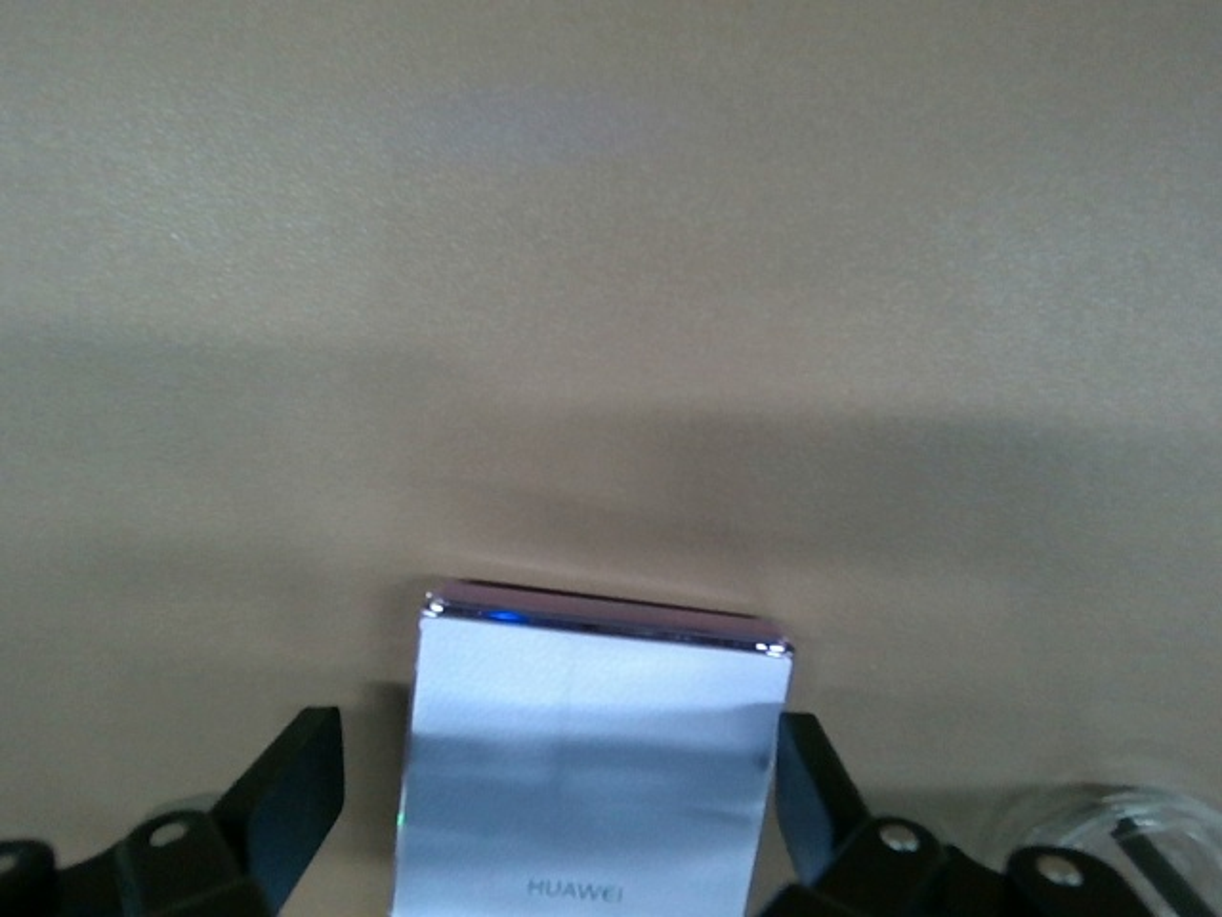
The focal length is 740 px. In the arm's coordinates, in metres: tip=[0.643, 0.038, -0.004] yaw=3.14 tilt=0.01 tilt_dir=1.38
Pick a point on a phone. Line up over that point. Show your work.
Phone: at (592, 765)
Spot straight below the gripper: (567, 730)
Error right in the picture ~ 0.006 m
Error up in the picture ~ -0.001 m
Picture right, in the arm's axes = (cos(yaw), sin(yaw)) = (cos(3.14), sin(3.14)) = (-1.000, 0.002)
Picture up, in the arm's axes = (-sin(yaw), cos(yaw)) = (-0.002, -1.000)
Move = error right * picture right + error up * picture up = 0.006 * (-1.000, 0.002) + (-0.001) * (-0.002, -1.000) = (-0.006, 0.001) m
Goal = tip + move = (0.643, 0.038) + (-0.006, 0.001) = (0.637, 0.039) m
Length of the move = sqrt((-0.006)**2 + 0.001**2) = 0.006 m
Lined up already (within 0.02 m)? 0.006 < 0.02, so yes
